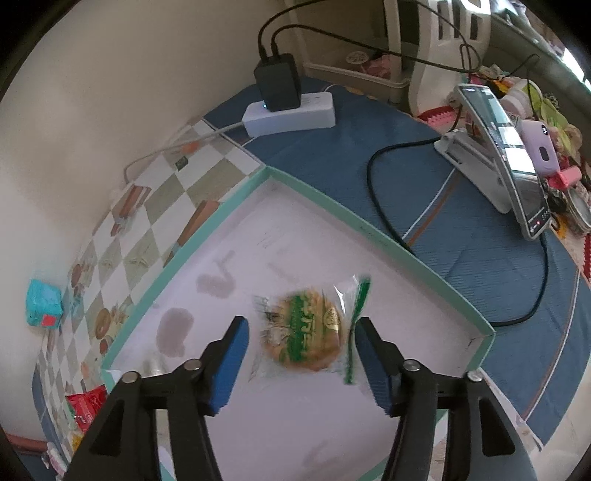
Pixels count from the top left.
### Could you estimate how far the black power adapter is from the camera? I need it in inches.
Estimated at 7.5 in.

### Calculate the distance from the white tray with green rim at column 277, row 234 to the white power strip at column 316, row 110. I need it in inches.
Around 6.3 in, point to point.

